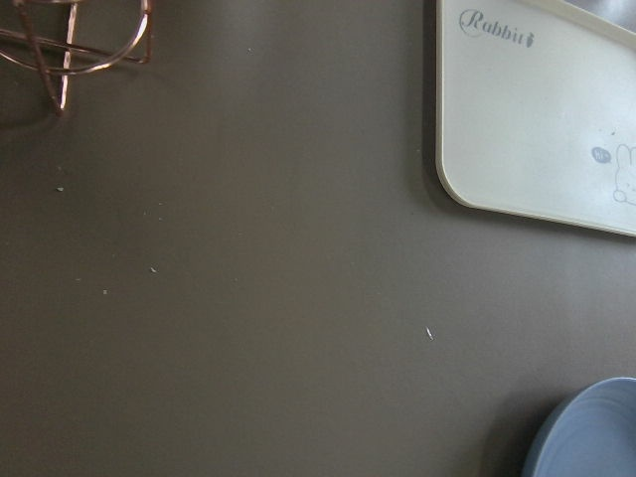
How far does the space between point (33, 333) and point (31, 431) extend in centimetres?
5.2

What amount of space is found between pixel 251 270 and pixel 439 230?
157 millimetres

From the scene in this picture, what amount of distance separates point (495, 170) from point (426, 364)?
0.573 feet

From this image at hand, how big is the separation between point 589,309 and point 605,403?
8.2 cm

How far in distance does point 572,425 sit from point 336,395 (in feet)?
0.708

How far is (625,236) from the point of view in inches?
17.91

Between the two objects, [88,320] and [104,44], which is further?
[104,44]

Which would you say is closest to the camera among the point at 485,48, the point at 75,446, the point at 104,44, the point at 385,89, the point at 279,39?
the point at 75,446

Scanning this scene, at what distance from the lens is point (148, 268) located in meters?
0.281

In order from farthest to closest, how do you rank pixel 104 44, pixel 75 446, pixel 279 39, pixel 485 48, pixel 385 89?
pixel 485 48 > pixel 385 89 > pixel 279 39 > pixel 104 44 > pixel 75 446

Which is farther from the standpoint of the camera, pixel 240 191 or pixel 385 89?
pixel 385 89

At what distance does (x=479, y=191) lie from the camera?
383 millimetres

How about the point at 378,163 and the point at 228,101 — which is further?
the point at 378,163

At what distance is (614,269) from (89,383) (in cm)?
45.6

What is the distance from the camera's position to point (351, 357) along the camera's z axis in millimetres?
325

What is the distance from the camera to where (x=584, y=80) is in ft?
1.505

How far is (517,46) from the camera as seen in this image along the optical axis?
427 millimetres

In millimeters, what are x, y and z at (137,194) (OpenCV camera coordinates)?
(-111, -28, 283)

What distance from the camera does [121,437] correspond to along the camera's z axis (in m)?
0.264

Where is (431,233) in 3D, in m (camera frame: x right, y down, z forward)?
(0.090, -0.006, 0.365)

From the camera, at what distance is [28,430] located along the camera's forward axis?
247mm

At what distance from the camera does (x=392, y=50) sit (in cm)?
37.2

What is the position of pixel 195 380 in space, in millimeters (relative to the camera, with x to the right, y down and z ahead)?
(-75, 86, 283)
